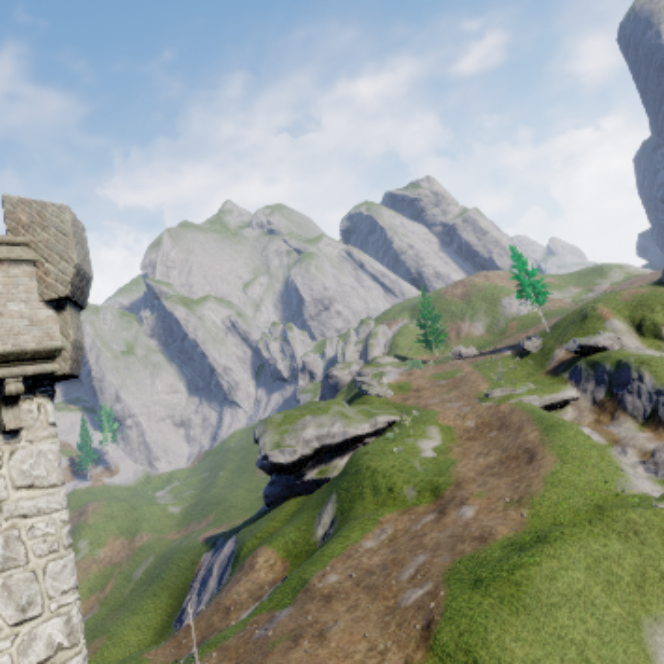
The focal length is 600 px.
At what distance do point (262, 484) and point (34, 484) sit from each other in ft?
247

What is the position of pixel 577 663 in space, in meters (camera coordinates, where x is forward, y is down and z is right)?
(26.76, 12.15, 8.90)

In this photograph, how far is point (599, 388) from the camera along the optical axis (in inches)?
2144

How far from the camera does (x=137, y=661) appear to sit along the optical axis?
40508 mm

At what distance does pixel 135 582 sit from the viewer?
237 feet

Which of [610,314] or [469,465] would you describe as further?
[610,314]

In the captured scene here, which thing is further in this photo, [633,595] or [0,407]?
[633,595]

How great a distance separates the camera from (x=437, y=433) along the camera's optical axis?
169ft

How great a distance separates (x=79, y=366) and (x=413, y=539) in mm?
29437

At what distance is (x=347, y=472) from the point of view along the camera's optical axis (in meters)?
48.4

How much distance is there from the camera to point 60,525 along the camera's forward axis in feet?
34.0

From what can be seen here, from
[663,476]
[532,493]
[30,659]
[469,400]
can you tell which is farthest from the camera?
[469,400]

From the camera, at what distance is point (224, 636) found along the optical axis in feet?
115

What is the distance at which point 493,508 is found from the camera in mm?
37223

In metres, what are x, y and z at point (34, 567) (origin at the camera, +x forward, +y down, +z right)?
(9.85, 3.79, -4.90)

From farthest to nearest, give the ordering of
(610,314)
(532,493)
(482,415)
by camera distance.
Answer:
(610,314) > (482,415) > (532,493)

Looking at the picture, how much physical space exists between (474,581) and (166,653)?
2252cm

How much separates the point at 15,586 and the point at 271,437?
159ft

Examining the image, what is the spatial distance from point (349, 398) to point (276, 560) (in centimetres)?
2740

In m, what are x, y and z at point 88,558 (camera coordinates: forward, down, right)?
(78.68, 28.65, -31.87)

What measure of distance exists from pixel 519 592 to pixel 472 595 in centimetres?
197

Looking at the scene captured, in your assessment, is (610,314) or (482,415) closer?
(482,415)

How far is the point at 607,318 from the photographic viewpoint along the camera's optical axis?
65.3m
